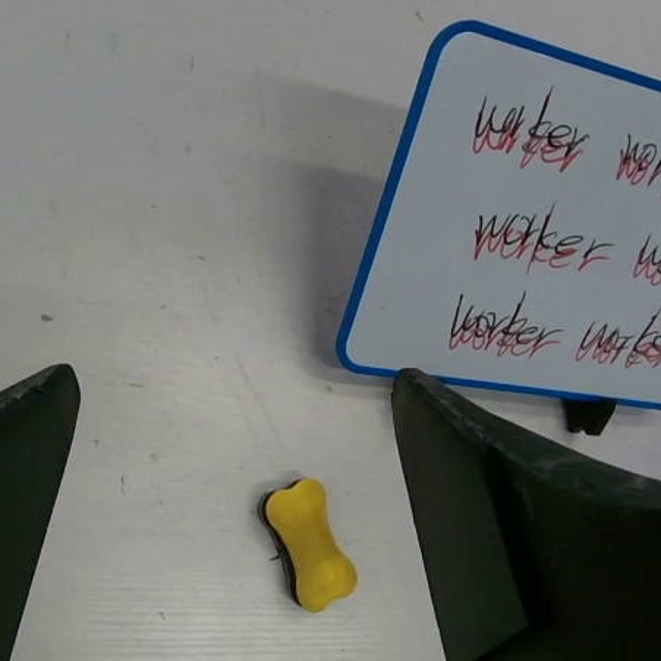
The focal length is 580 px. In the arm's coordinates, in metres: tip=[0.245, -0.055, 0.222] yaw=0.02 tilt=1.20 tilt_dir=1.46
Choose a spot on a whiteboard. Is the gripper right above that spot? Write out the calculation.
Whiteboard: pixel (548, 257)
Where the gripper would land: (132, 441)
Gap right in the image ~ 0.241 m
Gap up in the image ~ 0.113 m
Image right, in the arm's axes = (cos(yaw), sin(yaw)) = (cos(0.02), sin(0.02)) = (1.000, 0.020)
Image up, in the arm's axes = (-sin(yaw), cos(yaw)) = (-0.020, 1.000)
Move = gap right * image right + gap up * image up = 0.241 * (1.000, 0.020) + 0.113 * (-0.020, 1.000) = (0.239, 0.118) m
Goal = tip + move = (0.245, -0.055) + (0.239, 0.118) = (0.484, 0.063) m
Distance to move = sqrt(0.239**2 + 0.118**2) = 0.267 m
Lined up (within 0.02 m)? 0.267 >= 0.02, so no
